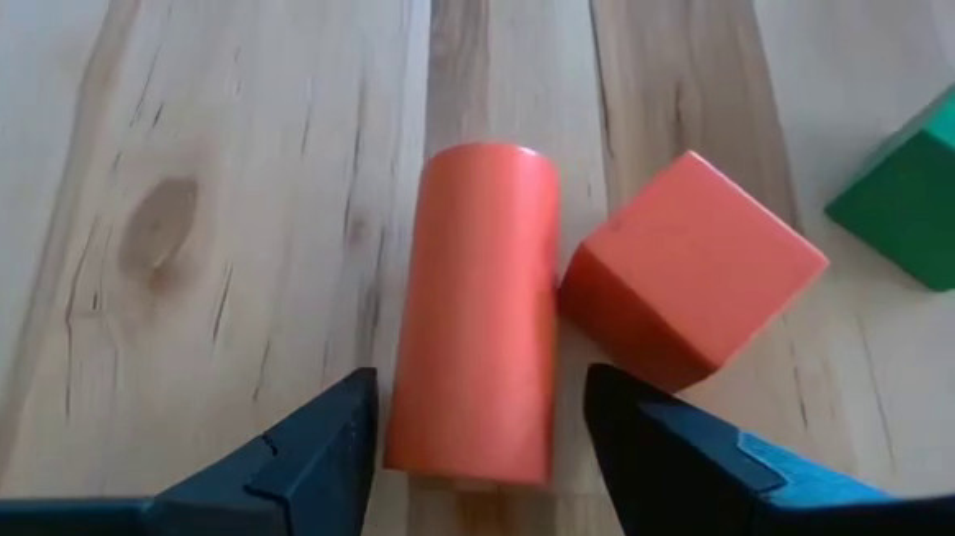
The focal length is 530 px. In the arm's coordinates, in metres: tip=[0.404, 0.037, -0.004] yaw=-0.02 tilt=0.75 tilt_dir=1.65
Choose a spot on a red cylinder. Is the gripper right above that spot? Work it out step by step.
Red cylinder: at (471, 412)
Spot straight below the gripper: (490, 386)
Offset right in the picture ≈ -0.004 m
Offset up in the picture ≈ -0.009 m
Picture right, in the arm's axes = (cos(yaw), sin(yaw)) = (cos(-0.02), sin(-0.02)) = (1.000, -0.020)
Picture up, in the arm's axes = (-sin(yaw), cos(yaw)) = (0.020, 1.000)
Move = offset right · picture right + offset up · picture up = -0.004 · (1.000, -0.020) + (-0.009) · (0.020, 1.000) = (-0.004, -0.009) m
Target = tip + move = (0.404, 0.037) + (-0.004, -0.009) = (0.400, 0.028) m
Length of the move = √((-0.004)² + (-0.009)²) = 0.010 m
Lined up (within 0.02 m)? 0.010 < 0.02, so yes
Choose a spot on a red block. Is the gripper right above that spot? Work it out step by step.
Red block: at (689, 269)
Spot straight below the gripper: (490, 386)
Offset right in the picture ≈ 0.034 m
Offset up in the picture ≈ 0.014 m
Picture right, in the arm's axes = (cos(yaw), sin(yaw)) = (cos(-0.02), sin(-0.02)) = (1.000, -0.020)
Picture up, in the arm's axes = (-sin(yaw), cos(yaw)) = (0.020, 1.000)
Move = offset right · picture right + offset up · picture up = 0.034 · (1.000, -0.020) + 0.014 · (0.020, 1.000) = (0.034, 0.013) m
Target = tip + move = (0.404, 0.037) + (0.034, 0.013) = (0.438, 0.050) m
Length of the move = √(0.034² + 0.013²) = 0.036 m
Lined up (within 0.02 m)? 0.036 ≥ 0.02, so no
